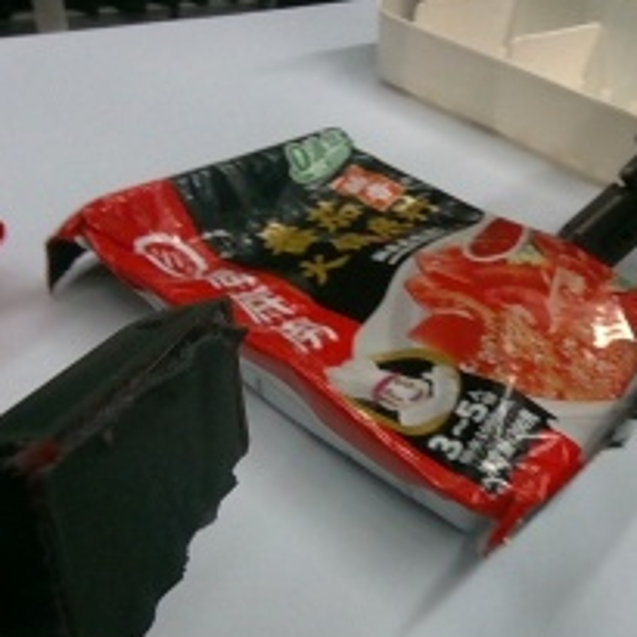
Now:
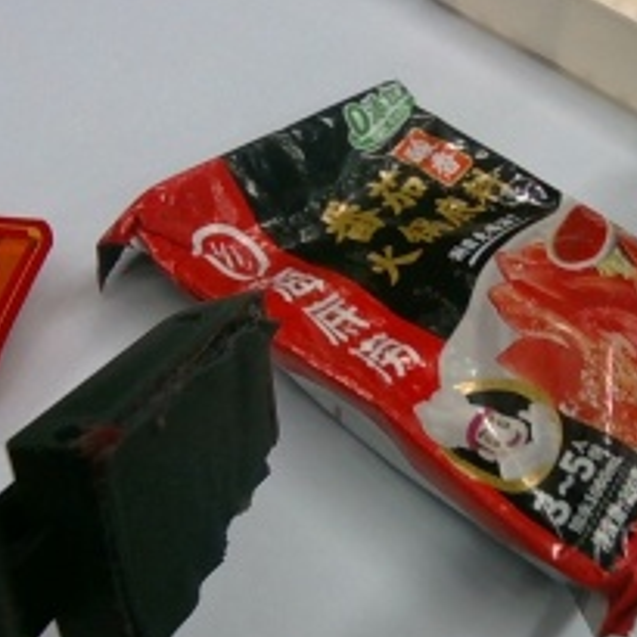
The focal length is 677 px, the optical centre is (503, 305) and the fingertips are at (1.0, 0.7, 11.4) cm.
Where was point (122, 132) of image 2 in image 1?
[88, 176]
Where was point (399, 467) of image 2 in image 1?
[315, 431]
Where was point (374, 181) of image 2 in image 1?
[312, 208]
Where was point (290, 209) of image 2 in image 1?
[231, 226]
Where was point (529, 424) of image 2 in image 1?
[432, 382]
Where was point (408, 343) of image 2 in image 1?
[327, 325]
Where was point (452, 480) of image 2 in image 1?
[355, 426]
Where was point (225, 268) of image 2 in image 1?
[164, 266]
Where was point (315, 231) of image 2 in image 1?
[253, 245]
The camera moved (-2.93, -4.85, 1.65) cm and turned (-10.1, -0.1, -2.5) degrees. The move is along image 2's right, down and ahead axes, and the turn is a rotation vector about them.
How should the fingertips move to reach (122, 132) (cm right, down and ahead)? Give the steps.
Match in image 1: (88, 176)
Lens distortion: small
With the camera's turn undone = (88, 176) rotated by (10.1, 0.1, 2.5) degrees = (76, 27)
Parallax in y = 27 - 132 = -105 px
Pixels from centre = 27 - 305 = -278 px
Depth = (focal length * move down - pixels from centre * move ahead) / parallax = (677 * (-4.85) - (-278) * 1.65) / (-105) = (-3283.45 - (-458.7)) / (-105) = -2824.75 / (-105) = 26.9 cm
Right of the camera: about -15.3 cm
Down from the camera: about -7.0 cm
Offset = (right, down, depth) - fingertips = (-15.3, -7.0, 26.9) - (1.0, 0.7, 11.4) = (-16.3, -7.7, 15.5) cm
Between the fingers? no
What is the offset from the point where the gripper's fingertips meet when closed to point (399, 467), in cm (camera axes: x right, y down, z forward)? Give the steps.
Match in image 1: (315, 431)
Lens distortion: small
With the camera's turn undone = (315, 431) rotated by (10.1, 0.1, 2.5) degrees = (317, 302)
Parallax in y = 302 - 467 = -165 px
Pixels from centre = 302 - 305 = -3 px
Depth = (focal length * move down - pixels from centre * move ahead) / parallax = (677 * (-4.85) - (-3) * 1.65) / (-165) = (-3283.45 - (-4.95)) / (-165) = -3278.5 / (-165) = 19.9 cm
Right of the camera = (x - centre x) * depth / focal length = (399 - 503) * 19.9 / 677 = -3.1 cm
Down from the camera = (y - centre y) * depth / focal length = (467 - 305) * 19.9 / 677 = 4.8 cm
Offset = (right, down, depth) - fingertips = (-3.1, 4.8, 19.9) - (1.0, 0.7, 11.4) = (-4.1, 4.1, 8.5) cm
Between the fingers? no
